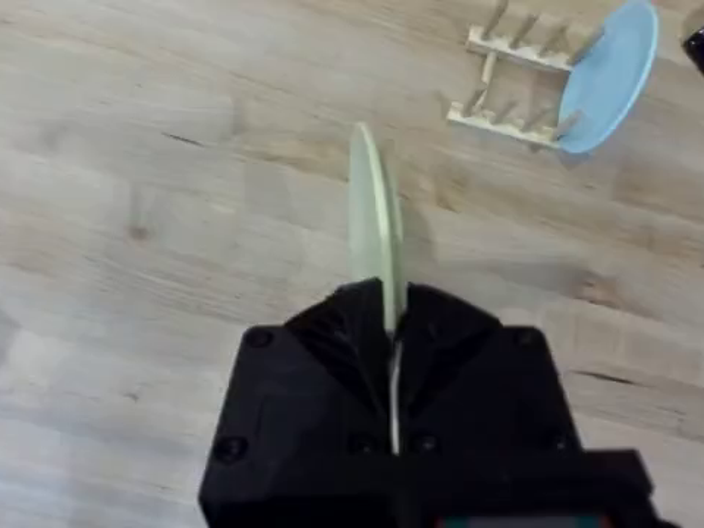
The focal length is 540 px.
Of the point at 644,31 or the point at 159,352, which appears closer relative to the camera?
the point at 644,31

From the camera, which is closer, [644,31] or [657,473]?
[644,31]

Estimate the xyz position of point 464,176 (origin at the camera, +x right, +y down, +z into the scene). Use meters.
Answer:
(0.095, -0.074, 0.448)

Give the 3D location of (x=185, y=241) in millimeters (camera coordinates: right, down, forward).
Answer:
(-134, -19, 445)

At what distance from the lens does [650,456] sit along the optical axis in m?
0.434

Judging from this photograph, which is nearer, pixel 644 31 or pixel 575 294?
pixel 644 31

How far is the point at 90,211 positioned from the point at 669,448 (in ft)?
1.690

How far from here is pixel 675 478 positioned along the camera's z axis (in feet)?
1.418

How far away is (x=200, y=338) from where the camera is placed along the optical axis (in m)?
0.441

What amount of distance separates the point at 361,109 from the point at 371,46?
0.184ft

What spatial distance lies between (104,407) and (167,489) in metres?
0.082

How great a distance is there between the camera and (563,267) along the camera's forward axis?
44.3 cm

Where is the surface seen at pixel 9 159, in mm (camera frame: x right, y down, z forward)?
(-275, -85, 450)

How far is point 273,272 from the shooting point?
0.444 metres

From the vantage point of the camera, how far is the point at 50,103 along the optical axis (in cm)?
45.3

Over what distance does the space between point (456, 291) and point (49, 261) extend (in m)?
0.329

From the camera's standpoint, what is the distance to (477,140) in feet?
1.476

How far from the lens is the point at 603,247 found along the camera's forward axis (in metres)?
0.444

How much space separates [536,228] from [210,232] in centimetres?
27.1

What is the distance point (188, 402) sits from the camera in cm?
43.8

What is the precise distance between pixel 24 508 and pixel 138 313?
171mm
